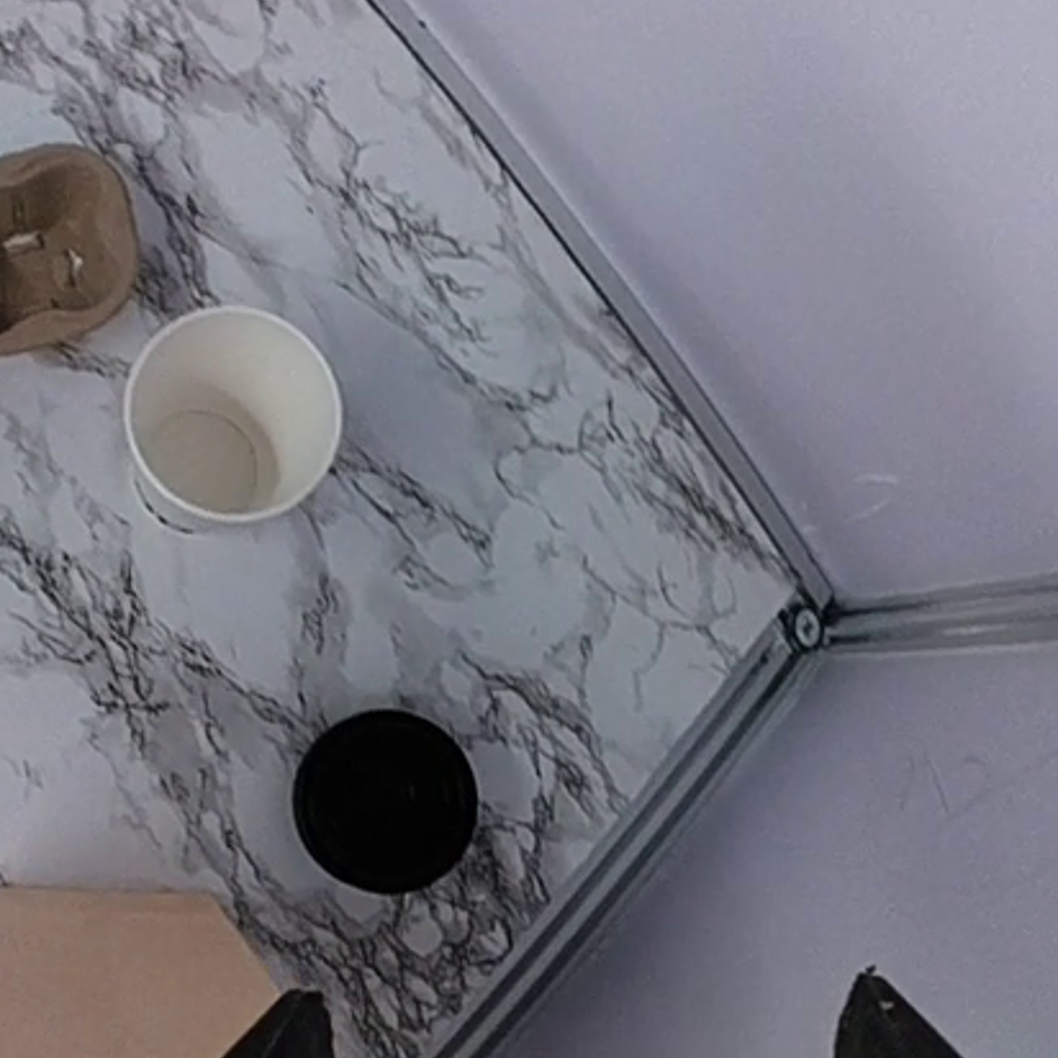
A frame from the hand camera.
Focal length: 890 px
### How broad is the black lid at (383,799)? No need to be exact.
roughly 9 cm

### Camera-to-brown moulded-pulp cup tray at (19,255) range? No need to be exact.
roughly 37 cm

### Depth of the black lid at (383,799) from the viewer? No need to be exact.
roughly 42 cm

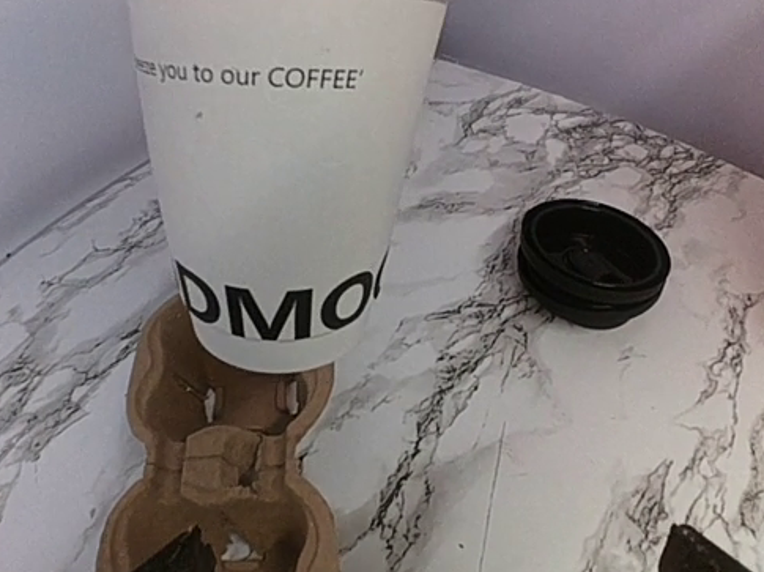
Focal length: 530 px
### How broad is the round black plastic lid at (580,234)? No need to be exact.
roughly 9 cm

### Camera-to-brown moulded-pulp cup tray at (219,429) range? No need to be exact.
roughly 22 cm

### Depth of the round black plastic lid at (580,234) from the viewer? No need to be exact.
roughly 32 cm

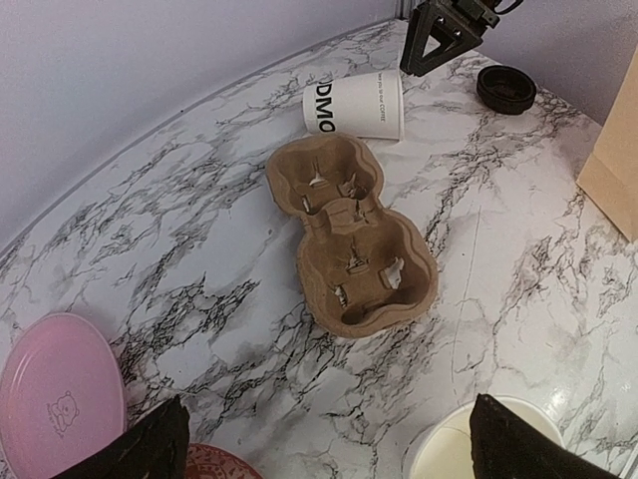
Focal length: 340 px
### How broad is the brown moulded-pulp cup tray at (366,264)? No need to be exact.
roughly 9 cm

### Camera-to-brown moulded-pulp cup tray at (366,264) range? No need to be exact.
roughly 30 cm

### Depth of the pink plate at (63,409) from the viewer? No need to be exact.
roughly 24 cm

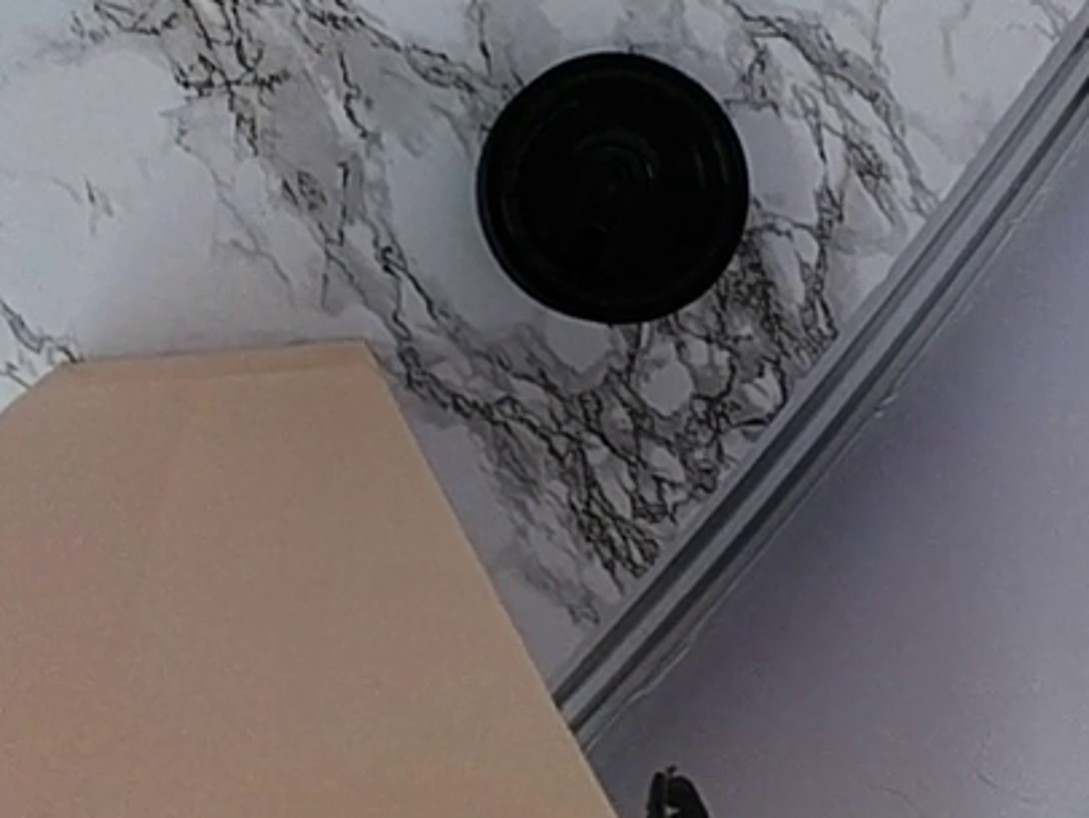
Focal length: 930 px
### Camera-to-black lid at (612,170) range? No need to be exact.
roughly 31 cm

